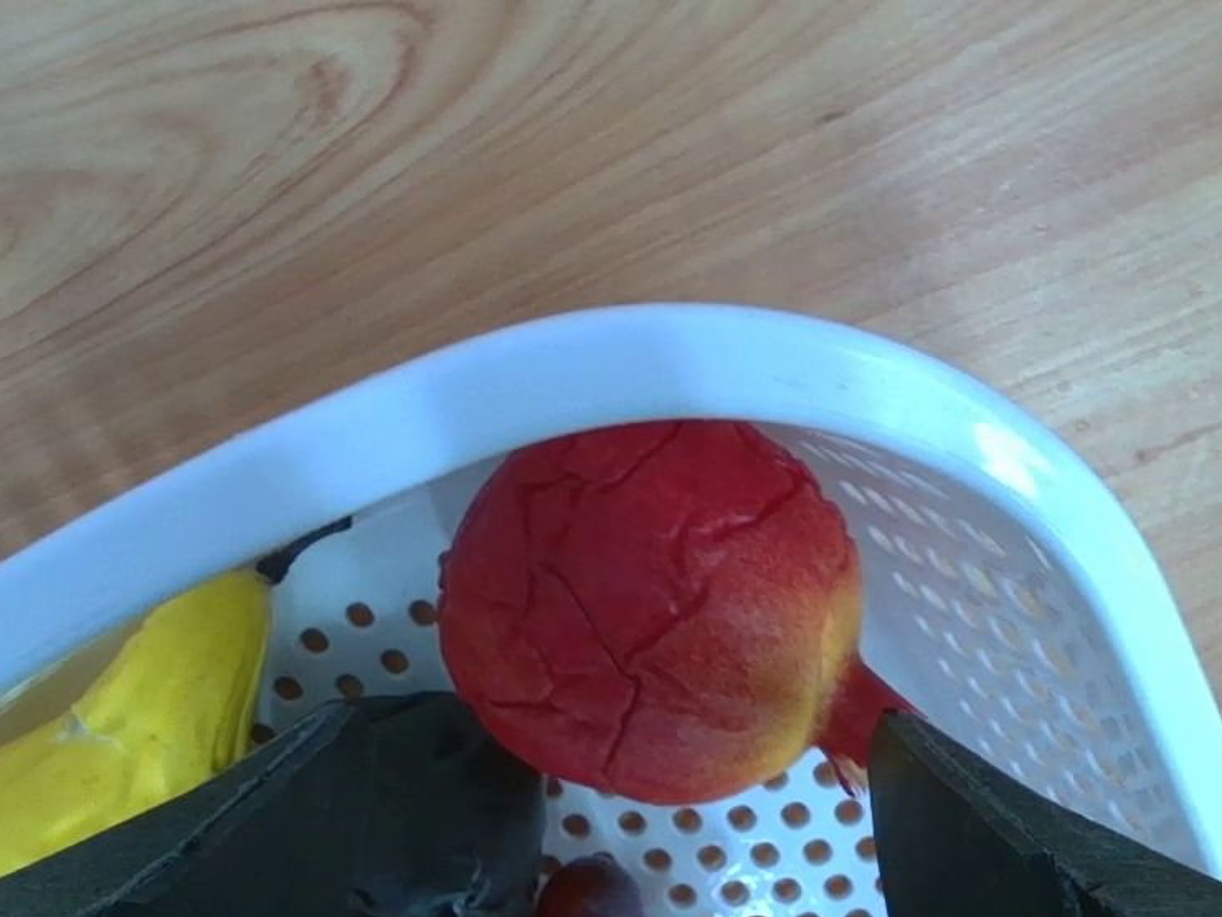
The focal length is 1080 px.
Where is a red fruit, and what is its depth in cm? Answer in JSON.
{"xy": [651, 572], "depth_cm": 14.8}
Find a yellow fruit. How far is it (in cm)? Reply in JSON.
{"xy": [152, 732], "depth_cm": 17.5}
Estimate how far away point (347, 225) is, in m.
0.186
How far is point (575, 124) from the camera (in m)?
0.183
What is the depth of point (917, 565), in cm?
17.5
